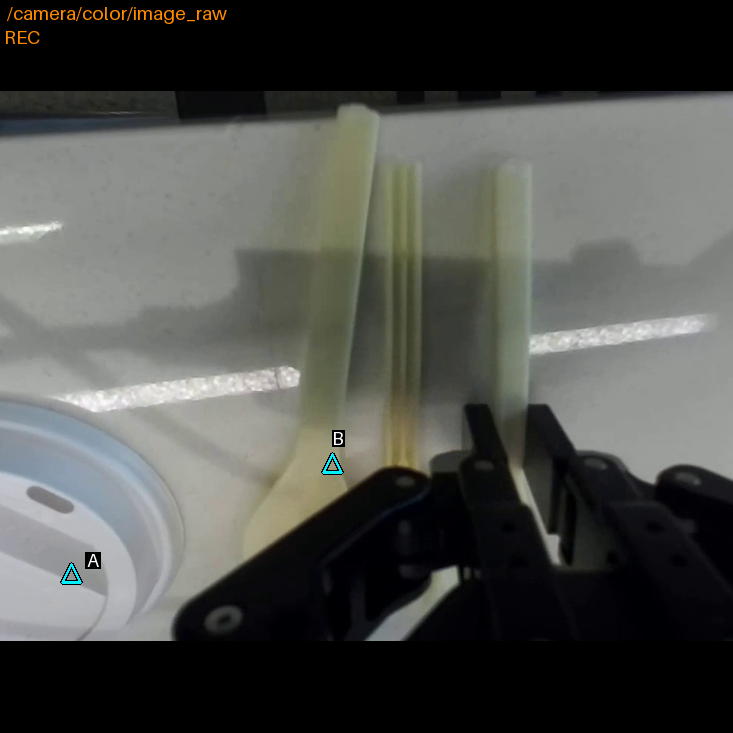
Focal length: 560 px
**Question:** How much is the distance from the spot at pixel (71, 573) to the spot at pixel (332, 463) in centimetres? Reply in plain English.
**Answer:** The estimated distance from the spot at pixel (332, 463) to the spot at pixel (71, 573) is 7.5 cm.

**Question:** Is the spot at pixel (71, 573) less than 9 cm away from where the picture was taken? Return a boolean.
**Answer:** False

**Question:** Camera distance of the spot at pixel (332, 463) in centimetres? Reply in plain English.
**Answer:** The spot at pixel (332, 463) is at a depth of 16.3 cm.

